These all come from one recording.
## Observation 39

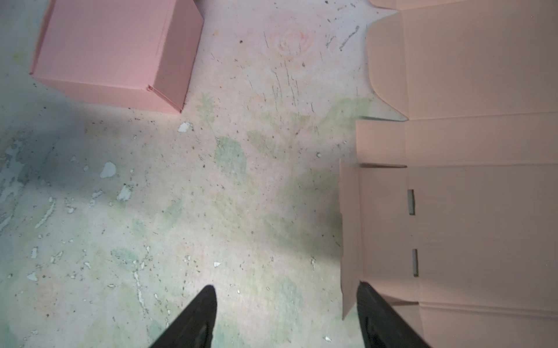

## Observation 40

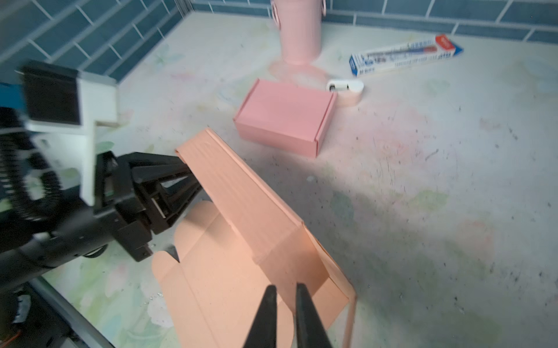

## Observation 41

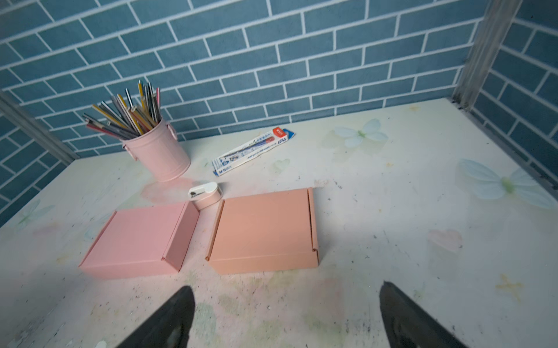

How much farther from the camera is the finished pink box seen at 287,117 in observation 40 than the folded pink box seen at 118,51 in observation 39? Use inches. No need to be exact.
5 inches
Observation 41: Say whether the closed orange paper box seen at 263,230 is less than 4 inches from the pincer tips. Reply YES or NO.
NO
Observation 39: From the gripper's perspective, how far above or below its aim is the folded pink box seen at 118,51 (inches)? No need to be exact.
4 inches up
